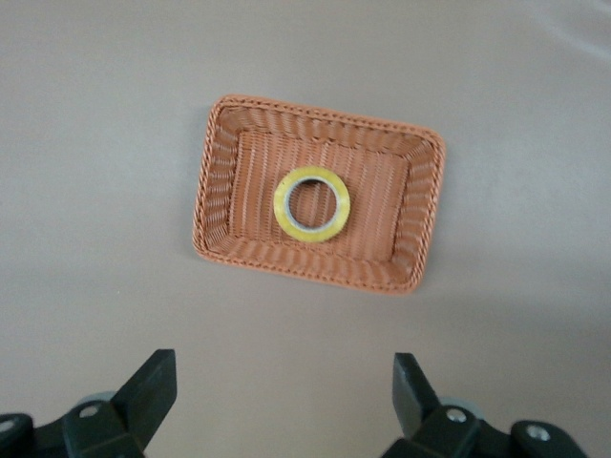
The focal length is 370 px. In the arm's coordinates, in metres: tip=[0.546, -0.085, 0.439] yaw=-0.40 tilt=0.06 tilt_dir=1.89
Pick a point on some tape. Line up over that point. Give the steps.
Tape: at (291, 226)
Going straight down, the gripper lands at: (312, 260)
Error right in the image ≈ -0.031 m
Error up in the image ≈ 0.054 m
Image right, in the arm's axes = (cos(yaw), sin(yaw)) = (cos(-0.40), sin(-0.40)) = (0.921, -0.389)
Image up, in the arm's axes = (-sin(yaw), cos(yaw)) = (0.389, 0.921)
Move = error right × image right + error up × image up = -0.031 × (0.921, -0.389) + 0.054 × (0.389, 0.921) = (-0.008, 0.062) m
Target = tip + move = (0.546, -0.085) + (-0.008, 0.062) = (0.538, -0.023) m
Distance to move = √((-0.008)² + 0.062²) = 0.063 m
Lined up to begin with (within 0.02 m)? 0.063 ≥ 0.02, so no
